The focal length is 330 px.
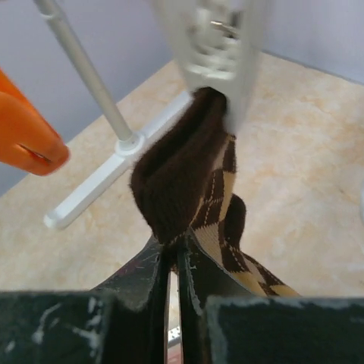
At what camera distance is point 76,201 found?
52.9cm

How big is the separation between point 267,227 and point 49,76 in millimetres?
492

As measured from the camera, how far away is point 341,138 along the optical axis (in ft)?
1.51

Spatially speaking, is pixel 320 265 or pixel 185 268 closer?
pixel 185 268

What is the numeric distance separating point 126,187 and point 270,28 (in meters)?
0.40

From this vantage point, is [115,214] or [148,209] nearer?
[148,209]

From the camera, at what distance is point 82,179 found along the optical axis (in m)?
0.58

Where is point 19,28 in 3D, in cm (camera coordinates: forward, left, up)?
(55.9, 27.7, 26.2)

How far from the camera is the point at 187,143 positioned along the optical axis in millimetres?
91

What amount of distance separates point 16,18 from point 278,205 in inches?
20.44

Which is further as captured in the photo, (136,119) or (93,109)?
(93,109)

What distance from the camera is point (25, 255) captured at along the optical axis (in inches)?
20.58

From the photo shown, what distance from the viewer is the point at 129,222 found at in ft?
1.62

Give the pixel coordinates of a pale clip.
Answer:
(219, 45)

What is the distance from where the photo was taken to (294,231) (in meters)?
0.40

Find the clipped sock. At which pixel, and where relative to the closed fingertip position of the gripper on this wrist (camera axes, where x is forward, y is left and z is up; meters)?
(188, 166), offset (-0.057, -0.005, 0.026)

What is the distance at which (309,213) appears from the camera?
41.0 centimetres

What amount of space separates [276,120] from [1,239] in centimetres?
50.2

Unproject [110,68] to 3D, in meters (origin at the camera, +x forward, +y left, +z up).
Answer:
(0.692, 0.151, 0.239)
